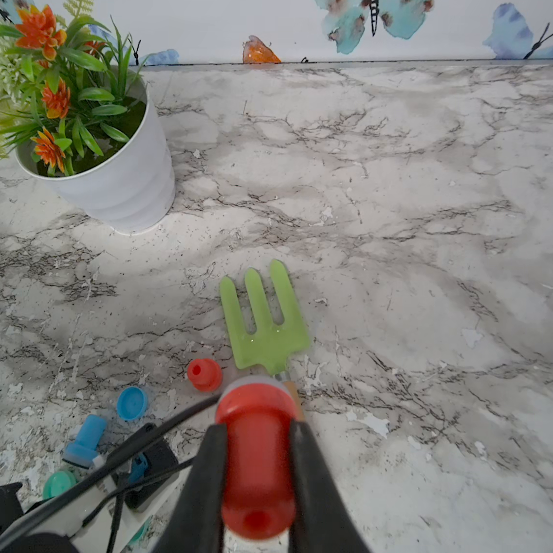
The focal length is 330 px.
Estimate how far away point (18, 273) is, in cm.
37.8
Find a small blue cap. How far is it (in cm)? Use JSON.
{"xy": [131, 401], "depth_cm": 29.4}
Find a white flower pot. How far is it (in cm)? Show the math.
Location: (125, 193)
Endpoints: (62, 197), (166, 144)
Size in the image = √((166 − 62)² + (197 − 144)²) = 117 px
Real size ≈ 10.4 cm
Depth = focal length × real size ÷ size in the image = 330 × 10.4 ÷ 117 = 29.3 cm
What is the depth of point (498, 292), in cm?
28.6
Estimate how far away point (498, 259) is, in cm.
29.7
